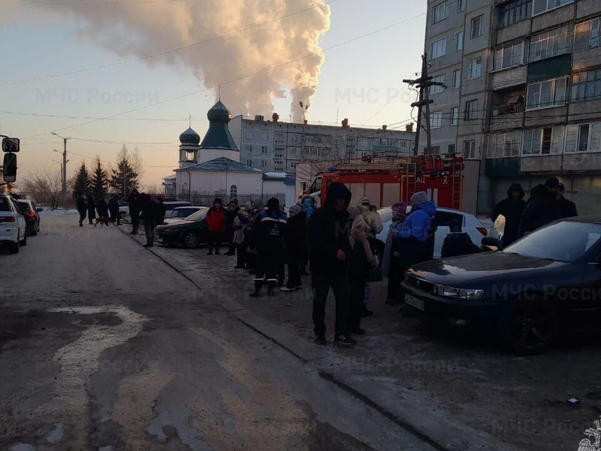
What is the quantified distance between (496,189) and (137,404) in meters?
38.1

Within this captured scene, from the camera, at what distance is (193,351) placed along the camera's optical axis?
600cm

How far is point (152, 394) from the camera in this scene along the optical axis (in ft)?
15.2

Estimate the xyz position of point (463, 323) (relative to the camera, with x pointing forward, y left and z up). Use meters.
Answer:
(5.99, -1.82, -1.09)

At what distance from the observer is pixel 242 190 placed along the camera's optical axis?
6433 cm

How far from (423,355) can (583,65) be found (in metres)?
31.5

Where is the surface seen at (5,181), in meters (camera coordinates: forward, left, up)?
(7.59, 4.33, 0.65)

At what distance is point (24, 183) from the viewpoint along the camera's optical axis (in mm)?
74173

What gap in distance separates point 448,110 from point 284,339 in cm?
3974

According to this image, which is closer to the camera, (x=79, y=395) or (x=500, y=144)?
(x=79, y=395)

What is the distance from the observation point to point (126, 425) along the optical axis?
4012 mm

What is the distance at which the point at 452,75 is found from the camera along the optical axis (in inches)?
1685

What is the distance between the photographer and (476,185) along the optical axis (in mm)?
38978

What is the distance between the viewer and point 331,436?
3.98 m

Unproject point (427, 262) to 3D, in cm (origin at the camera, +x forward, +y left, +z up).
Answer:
(720, -170, -50)

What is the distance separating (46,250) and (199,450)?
14.1 meters

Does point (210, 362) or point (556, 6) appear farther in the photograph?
point (556, 6)

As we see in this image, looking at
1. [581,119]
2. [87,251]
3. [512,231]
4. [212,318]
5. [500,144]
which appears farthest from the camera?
[500,144]

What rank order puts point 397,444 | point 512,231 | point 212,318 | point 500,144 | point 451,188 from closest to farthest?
1. point 397,444
2. point 212,318
3. point 512,231
4. point 451,188
5. point 500,144

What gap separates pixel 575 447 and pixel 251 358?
3.17 meters

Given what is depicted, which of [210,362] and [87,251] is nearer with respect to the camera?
[210,362]

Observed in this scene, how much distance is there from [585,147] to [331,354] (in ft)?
101

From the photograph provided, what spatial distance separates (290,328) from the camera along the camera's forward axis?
7156 millimetres
